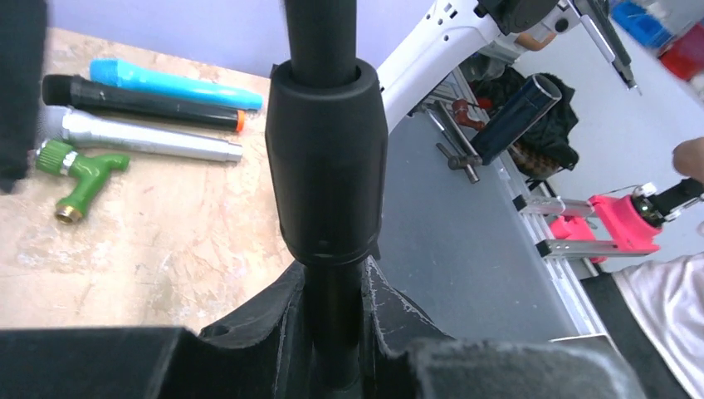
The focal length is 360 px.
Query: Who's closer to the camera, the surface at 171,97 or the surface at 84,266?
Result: the surface at 84,266
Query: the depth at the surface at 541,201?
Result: ~808 mm
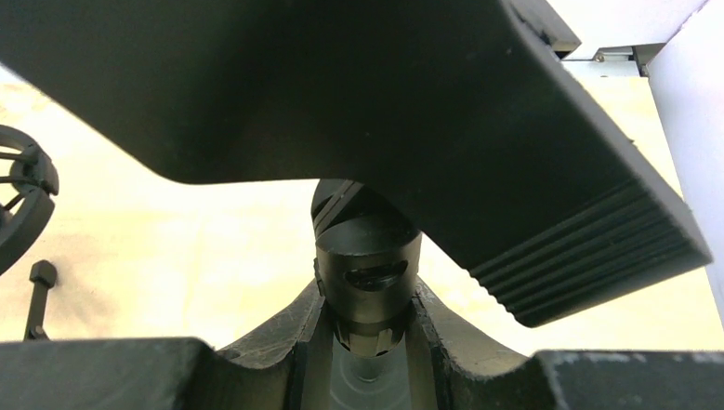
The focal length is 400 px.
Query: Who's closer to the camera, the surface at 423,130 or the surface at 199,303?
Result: the surface at 423,130
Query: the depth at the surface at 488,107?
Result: ~59 mm
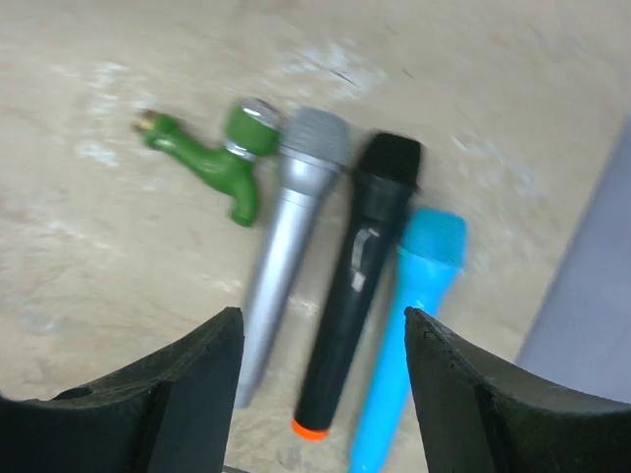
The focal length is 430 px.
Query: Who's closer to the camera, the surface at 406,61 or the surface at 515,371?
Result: the surface at 515,371
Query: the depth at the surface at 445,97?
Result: ~316 mm
